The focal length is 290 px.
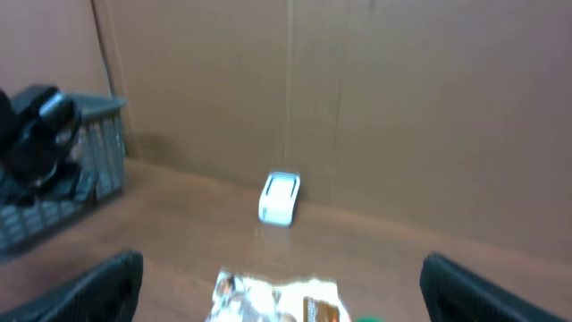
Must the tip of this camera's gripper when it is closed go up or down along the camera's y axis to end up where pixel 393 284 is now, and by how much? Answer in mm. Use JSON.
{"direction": "down", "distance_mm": 216}

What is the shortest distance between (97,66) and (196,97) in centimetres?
45.0

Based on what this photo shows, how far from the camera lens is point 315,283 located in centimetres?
53.6

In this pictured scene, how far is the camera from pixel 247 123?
0.866m

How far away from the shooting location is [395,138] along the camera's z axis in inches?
27.52

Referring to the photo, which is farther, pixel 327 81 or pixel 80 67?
pixel 80 67

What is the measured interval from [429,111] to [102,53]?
1098mm

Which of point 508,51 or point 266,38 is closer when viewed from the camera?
point 508,51

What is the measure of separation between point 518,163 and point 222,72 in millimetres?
761

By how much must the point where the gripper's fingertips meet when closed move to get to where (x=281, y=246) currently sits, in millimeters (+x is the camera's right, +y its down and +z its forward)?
(-3, 168, 584)

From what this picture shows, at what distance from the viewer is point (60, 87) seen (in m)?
0.950

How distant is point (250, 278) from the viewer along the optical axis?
589 mm

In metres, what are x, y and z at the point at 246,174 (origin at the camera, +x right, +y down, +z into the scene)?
(-0.121, 0.049, 0.941)

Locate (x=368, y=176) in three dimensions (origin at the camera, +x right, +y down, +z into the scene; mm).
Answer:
(225, 45, 764)

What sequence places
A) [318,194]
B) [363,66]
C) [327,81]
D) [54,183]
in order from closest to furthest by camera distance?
[54,183] < [363,66] < [327,81] < [318,194]

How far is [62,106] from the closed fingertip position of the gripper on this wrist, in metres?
0.508

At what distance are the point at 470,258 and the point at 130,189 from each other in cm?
95.2

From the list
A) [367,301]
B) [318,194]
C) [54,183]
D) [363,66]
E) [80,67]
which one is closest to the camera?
[54,183]

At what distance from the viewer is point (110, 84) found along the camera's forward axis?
1.090 meters

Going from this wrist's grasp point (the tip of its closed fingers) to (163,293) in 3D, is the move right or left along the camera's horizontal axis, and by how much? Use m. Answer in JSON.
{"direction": "left", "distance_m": 0.230}

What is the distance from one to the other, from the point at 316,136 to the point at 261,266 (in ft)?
1.182

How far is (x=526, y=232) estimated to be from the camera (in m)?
0.654

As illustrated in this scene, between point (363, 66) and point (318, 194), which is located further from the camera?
point (318, 194)

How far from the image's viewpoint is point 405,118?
673mm

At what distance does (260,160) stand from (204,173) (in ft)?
0.821

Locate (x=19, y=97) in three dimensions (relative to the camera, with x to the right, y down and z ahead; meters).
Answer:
(-0.384, -0.091, 0.417)

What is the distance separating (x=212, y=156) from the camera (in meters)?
0.979
